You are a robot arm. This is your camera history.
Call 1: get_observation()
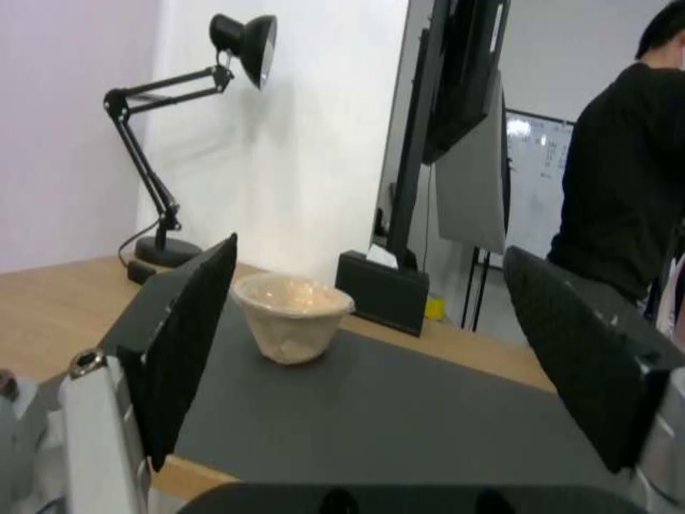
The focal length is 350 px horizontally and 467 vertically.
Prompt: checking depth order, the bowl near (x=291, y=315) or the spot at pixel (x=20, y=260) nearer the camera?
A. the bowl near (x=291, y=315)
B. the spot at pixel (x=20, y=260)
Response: A

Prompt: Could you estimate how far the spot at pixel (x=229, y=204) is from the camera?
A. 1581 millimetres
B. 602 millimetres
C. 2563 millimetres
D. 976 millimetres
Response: D

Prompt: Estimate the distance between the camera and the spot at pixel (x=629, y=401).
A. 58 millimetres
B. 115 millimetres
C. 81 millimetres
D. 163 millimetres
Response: C

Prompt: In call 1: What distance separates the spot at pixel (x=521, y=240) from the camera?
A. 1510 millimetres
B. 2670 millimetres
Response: B

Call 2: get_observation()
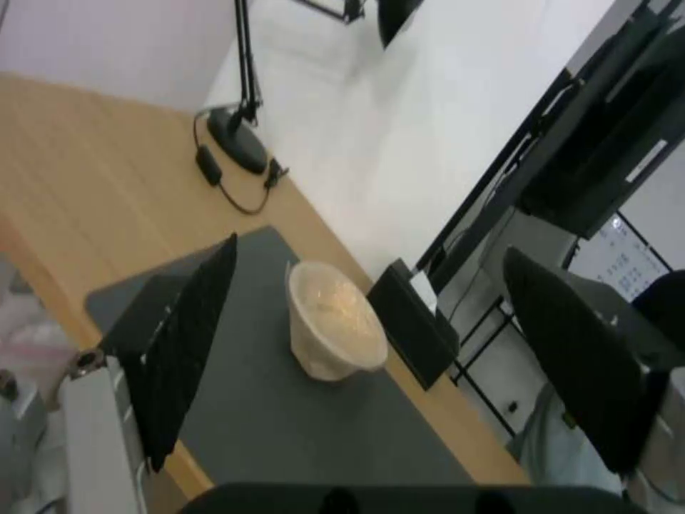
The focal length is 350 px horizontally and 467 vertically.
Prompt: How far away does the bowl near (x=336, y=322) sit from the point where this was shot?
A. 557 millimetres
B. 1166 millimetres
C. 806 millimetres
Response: A

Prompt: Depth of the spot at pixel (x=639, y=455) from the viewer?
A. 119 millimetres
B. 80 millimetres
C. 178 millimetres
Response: B

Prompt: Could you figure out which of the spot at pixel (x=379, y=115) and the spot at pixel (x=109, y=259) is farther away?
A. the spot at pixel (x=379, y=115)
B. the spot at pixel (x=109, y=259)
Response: A

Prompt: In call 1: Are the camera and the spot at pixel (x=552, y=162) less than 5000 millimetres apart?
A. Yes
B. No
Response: A

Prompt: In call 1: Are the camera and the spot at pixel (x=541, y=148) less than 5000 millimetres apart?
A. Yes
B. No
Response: A

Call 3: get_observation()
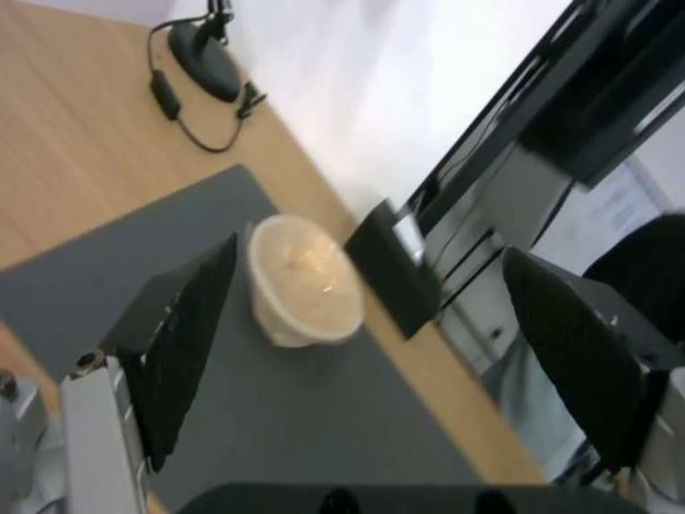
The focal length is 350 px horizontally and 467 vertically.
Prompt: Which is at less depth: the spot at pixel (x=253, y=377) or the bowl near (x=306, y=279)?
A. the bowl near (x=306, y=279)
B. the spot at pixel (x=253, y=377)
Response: B

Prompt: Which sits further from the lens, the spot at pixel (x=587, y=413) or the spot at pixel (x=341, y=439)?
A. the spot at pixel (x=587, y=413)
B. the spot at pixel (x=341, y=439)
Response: B

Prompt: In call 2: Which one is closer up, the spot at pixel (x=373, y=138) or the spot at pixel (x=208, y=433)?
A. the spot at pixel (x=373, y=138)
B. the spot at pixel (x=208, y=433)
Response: B

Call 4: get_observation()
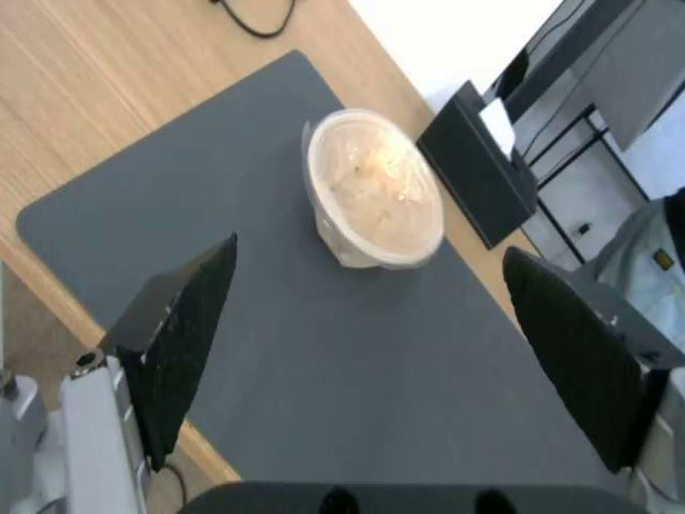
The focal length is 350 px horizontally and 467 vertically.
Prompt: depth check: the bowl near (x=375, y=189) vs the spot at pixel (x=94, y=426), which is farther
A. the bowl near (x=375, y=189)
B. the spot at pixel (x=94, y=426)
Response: A

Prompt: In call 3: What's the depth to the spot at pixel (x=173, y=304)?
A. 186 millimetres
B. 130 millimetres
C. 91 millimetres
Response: C

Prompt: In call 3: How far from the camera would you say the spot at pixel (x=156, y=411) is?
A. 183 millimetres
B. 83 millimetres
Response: B

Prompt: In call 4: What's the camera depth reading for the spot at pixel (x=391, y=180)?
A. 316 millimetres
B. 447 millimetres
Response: B

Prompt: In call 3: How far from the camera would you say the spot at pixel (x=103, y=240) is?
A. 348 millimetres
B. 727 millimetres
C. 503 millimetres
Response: A

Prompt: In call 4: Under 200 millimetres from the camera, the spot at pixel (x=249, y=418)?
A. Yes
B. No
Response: B

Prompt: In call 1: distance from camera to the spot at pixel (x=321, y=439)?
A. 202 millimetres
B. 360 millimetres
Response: B

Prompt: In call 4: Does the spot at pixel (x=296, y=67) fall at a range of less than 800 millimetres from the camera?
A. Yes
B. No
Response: A

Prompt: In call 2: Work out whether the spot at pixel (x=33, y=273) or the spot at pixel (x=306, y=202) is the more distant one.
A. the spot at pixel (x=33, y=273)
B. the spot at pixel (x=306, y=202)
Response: B

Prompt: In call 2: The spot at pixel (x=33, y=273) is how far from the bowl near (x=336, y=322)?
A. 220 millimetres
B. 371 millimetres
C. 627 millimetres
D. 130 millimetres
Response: B

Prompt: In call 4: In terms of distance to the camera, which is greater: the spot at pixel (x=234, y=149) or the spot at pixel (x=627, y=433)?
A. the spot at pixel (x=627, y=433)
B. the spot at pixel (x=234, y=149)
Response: B

